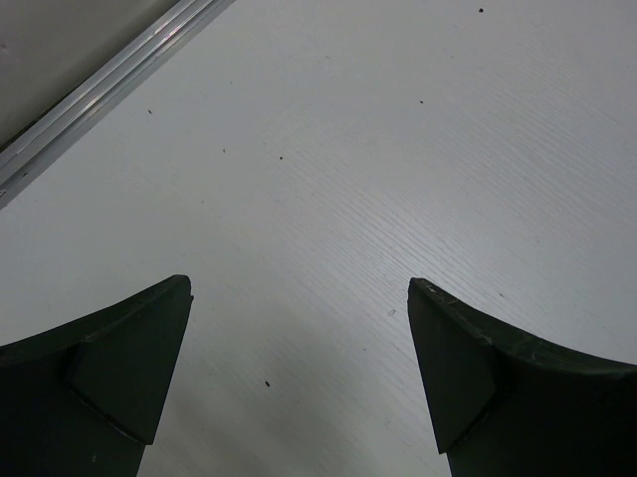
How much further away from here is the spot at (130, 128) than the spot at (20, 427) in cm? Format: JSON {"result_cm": 22.8}
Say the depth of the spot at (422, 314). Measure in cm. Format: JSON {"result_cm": 13.0}
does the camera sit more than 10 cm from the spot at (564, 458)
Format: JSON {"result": false}
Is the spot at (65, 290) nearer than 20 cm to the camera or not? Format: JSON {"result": false}
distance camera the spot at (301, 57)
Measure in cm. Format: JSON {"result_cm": 30.5}
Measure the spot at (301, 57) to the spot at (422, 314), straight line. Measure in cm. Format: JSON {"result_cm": 24.8}
